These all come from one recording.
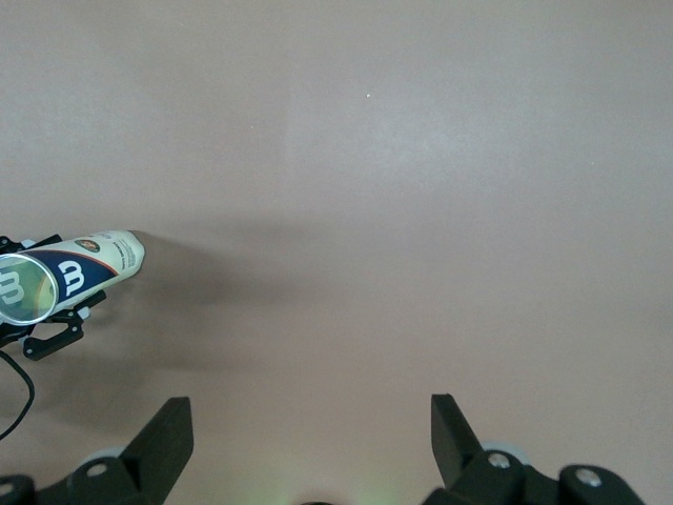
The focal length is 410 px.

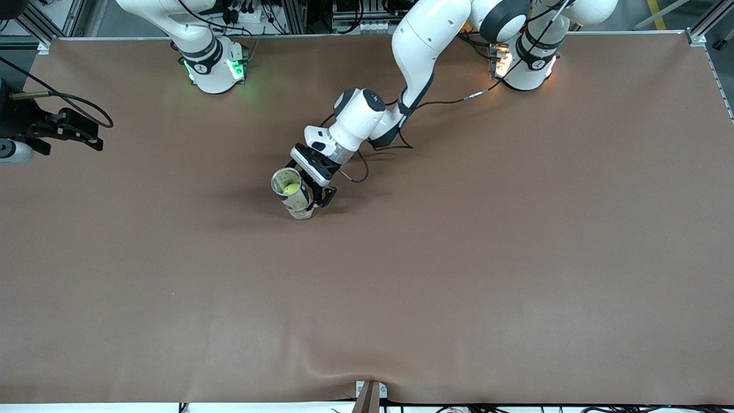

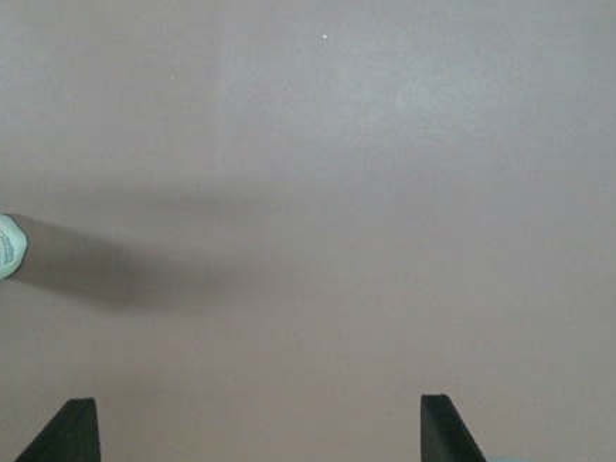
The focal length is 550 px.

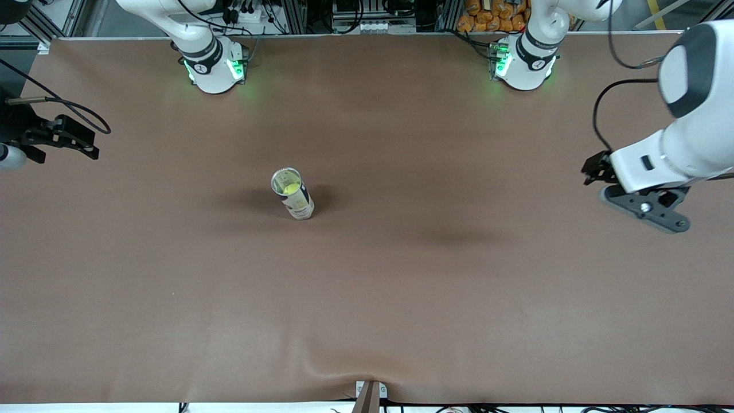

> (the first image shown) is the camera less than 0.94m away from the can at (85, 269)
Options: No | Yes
Yes
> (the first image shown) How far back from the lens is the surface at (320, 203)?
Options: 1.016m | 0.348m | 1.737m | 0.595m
0.595m
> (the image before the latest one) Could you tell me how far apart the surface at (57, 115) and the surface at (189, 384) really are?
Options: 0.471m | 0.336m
0.336m
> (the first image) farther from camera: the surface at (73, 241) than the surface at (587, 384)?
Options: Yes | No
No
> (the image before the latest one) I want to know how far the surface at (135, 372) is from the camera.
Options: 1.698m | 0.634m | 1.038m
0.634m
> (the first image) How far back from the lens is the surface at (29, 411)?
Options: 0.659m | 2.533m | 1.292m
0.659m
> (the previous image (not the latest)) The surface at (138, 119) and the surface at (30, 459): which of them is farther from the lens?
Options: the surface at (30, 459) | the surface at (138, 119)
the surface at (138, 119)
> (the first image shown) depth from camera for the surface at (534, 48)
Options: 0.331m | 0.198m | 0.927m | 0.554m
0.554m
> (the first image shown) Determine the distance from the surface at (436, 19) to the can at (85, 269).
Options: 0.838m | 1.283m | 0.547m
0.547m
